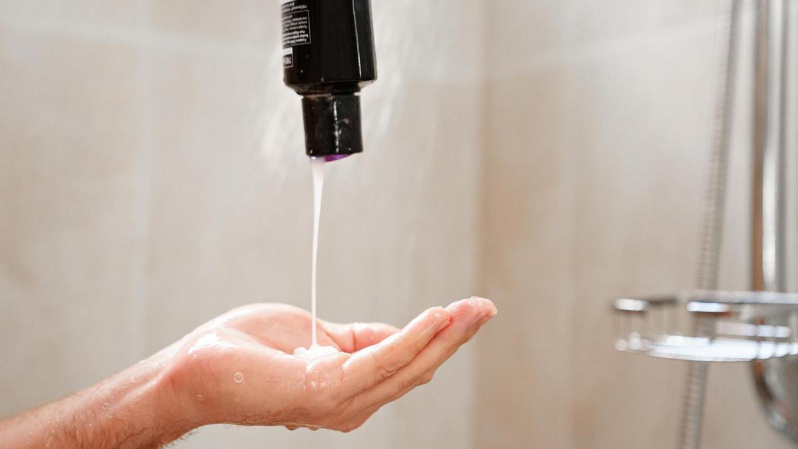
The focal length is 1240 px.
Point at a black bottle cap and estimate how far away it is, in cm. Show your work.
Location: (332, 124)
Edges: (328, 94), (336, 155)
Span in pixels = sqrt((336 - 328)**2 + (155 - 94)**2) = 62 px
Actual span ~ 3.3 cm
Depth = focal length * actual span / span in pixels = 1240 * 3.3 / 62 = 66.0 cm
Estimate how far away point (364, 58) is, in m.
0.646
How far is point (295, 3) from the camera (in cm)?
64.5
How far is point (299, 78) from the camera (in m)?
0.644
